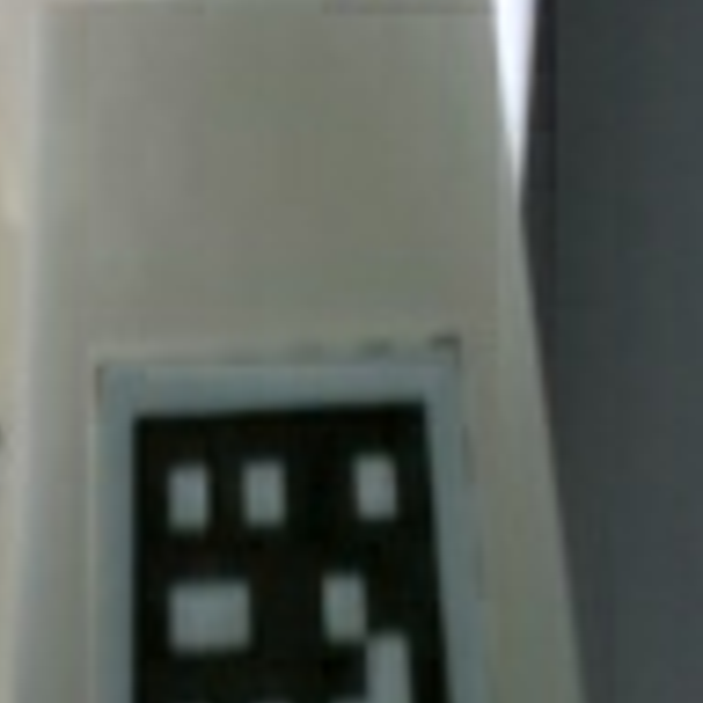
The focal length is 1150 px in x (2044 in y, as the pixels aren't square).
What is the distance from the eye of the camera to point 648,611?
0.235m

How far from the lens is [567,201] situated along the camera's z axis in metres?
0.200

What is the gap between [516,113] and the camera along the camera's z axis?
157 millimetres

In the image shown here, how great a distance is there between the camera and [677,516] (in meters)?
0.228

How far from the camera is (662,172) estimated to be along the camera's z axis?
0.658ft

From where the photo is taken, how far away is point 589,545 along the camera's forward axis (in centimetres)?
22.7

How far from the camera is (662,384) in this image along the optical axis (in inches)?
8.51

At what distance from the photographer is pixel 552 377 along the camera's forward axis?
0.695ft

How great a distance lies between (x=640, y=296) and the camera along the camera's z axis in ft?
0.684
